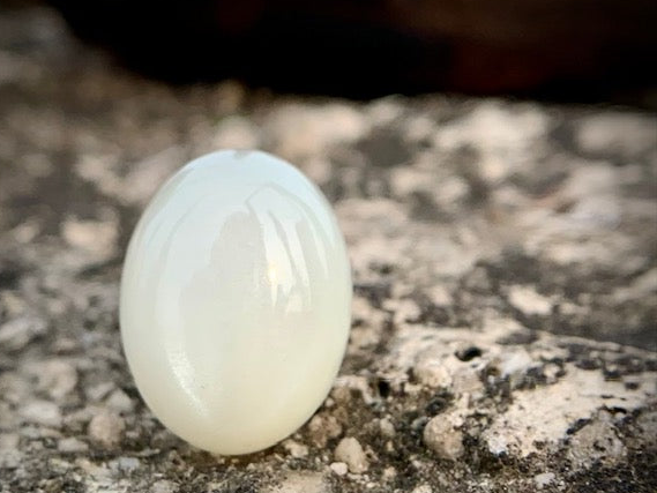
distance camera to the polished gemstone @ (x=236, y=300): 3 in
